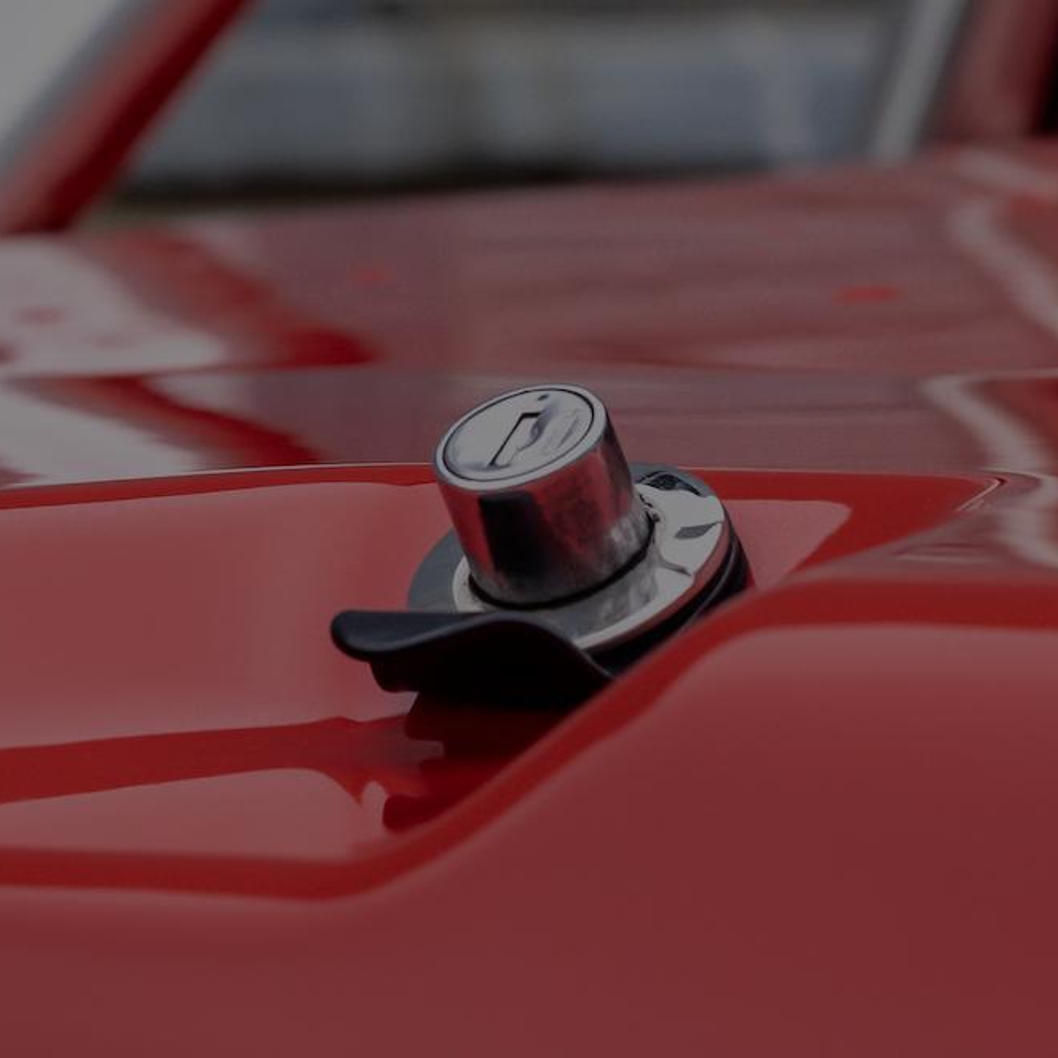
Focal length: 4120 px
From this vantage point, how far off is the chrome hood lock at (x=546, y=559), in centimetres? 62.0cm
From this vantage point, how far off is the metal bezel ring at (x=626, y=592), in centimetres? 62.0cm
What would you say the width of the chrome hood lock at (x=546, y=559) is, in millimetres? 56mm
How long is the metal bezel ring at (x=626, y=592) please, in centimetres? 5.0cm
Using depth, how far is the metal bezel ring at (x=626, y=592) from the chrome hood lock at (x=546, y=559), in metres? 0.013m
